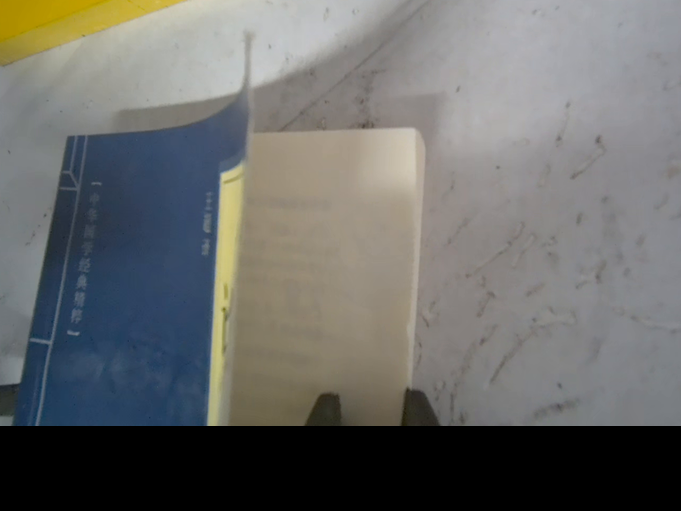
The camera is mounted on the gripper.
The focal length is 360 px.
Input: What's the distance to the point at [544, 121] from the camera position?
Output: 9.2 cm
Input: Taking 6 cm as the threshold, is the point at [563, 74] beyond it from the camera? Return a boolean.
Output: true
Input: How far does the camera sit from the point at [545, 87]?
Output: 9.3 cm
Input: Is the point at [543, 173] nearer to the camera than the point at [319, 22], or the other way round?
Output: the point at [543, 173]
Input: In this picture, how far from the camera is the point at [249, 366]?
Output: 9.7 cm
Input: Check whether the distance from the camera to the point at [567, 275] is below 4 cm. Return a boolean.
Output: false
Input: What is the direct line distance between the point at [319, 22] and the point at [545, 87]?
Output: 7.7 cm
